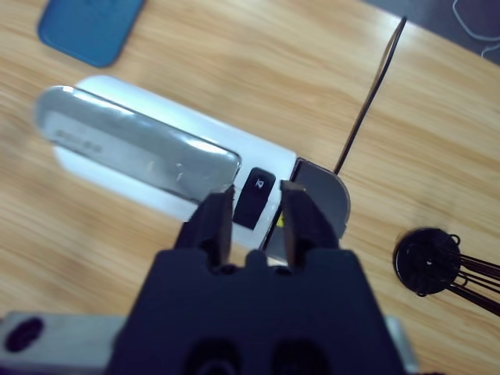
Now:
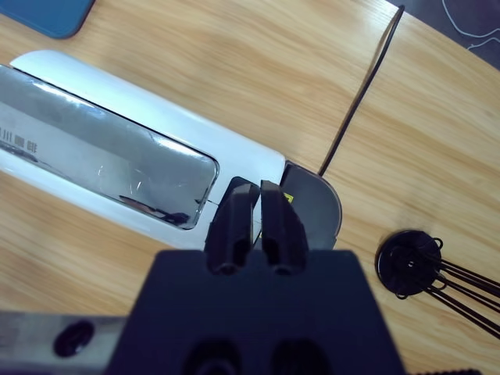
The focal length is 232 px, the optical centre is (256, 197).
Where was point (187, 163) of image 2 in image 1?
[216, 159]
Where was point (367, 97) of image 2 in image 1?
[375, 102]
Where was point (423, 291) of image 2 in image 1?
[446, 289]
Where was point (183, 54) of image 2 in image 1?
[206, 75]
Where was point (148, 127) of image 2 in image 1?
[184, 131]
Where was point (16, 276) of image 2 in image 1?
[60, 275]
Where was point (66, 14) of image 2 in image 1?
[106, 46]
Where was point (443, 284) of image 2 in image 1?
[464, 280]
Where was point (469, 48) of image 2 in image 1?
[484, 52]
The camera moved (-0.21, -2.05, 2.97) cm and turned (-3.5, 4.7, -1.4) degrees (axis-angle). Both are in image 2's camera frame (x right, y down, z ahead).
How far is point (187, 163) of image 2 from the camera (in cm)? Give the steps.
In image 1: (216, 159)
Lens distortion: small
Without the rotation = (216, 159) rotated by (3.5, -4.7, 1.4) degrees = (197, 142)
Parallax in y = 142 − 163 = -21 px
Pixels from centre = 142 − 197 = -55 px
Depth = (focal length × move down − pixels from centre × move ahead) ÷ parallax = (232 × (-2.05) − (-55) × 2.97) ÷ (-21) = (-475.6 − (-163.35)) ÷ (-21) = -312.25 ÷ (-21) = 14.9 cm
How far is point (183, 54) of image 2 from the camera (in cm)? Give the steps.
In image 1: (206, 75)
Lens distortion: small
Without the rotation = (206, 75) rotated by (3.5, -4.7, 1.4) degrees = (187, 52)
Parallax in x = 187 − 183 = 4 px, too small to triangulate
Depth ≈ 34.4 cm
